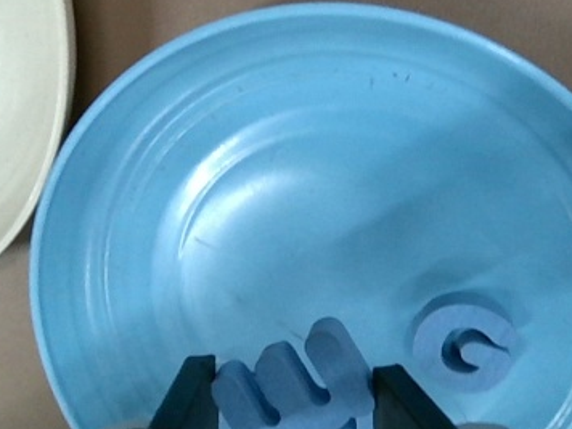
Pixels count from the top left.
please estimate depth for the blue letter located at [290, 389]
Measure in mm.

The camera is 148 millimetres from the blue letter located at [290, 389].

The blue plate located at [543, 159] vs pixel [8, 238]: is the first one farther from the camera?

No

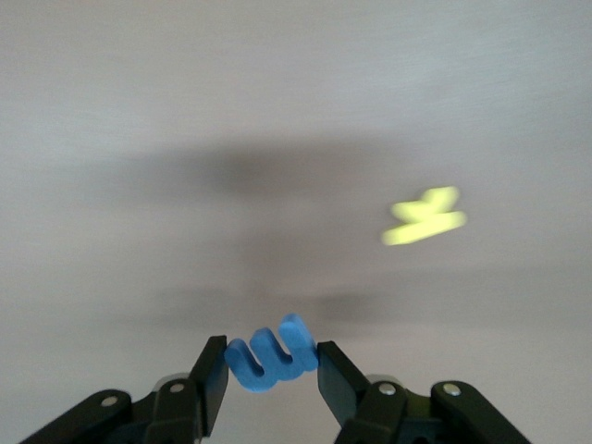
please estimate depth for the blue letter located at [271, 357]
Measure in mm.

The camera is 142 millimetres from the blue letter located at [271, 357].

